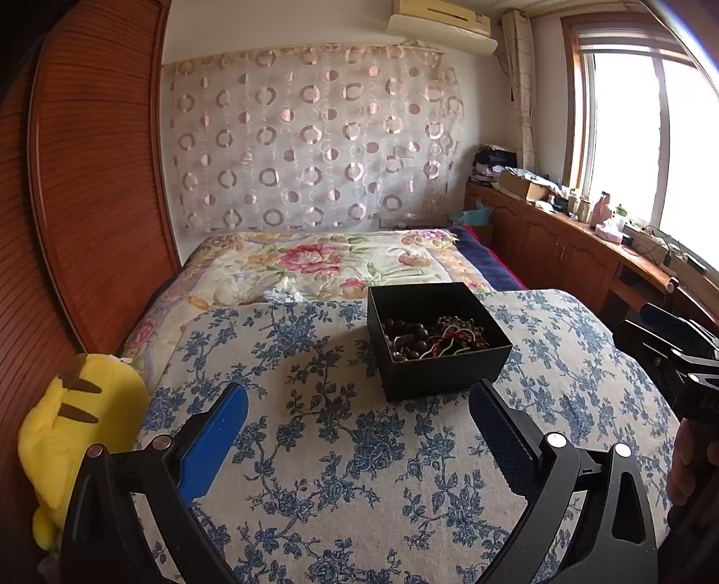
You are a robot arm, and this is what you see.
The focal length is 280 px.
In camera coordinates, point (504, 480) has a depth of 179 mm.
Going straight from point (341, 198) to point (238, 457) covers 2071 mm.
The camera sees point (238, 457) at a depth of 200 mm.
Along the optical axis, point (175, 292) is offset behind point (507, 297) by 412 mm.
